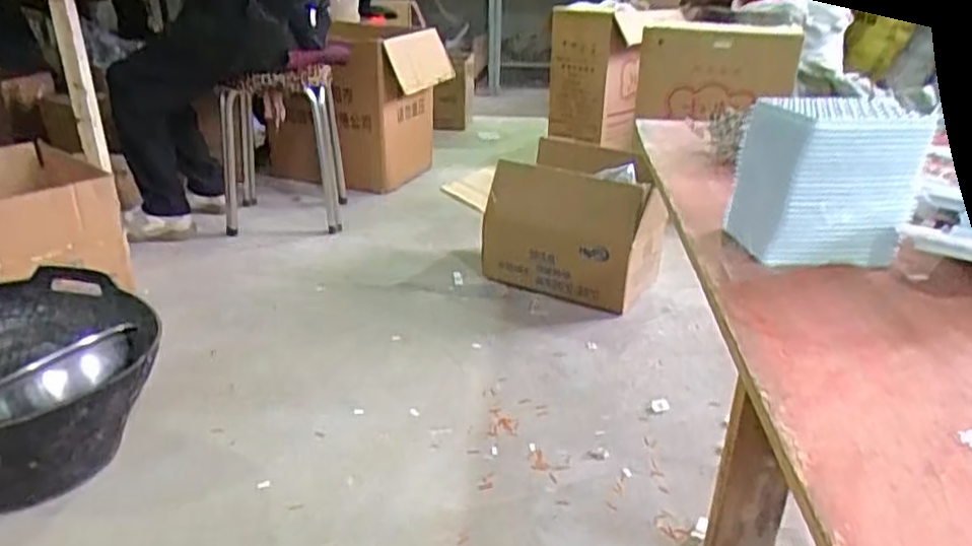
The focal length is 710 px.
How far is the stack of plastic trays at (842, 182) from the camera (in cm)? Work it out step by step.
Opposite edges: (733, 182), (921, 182)
Actual size ≈ 16.6 cm
Size in the image = 921 − 733 = 188 px
Distance from the camera = focal length × actual size ÷ size in the image = 710 × 16.6 ÷ 188 = 62.7 cm
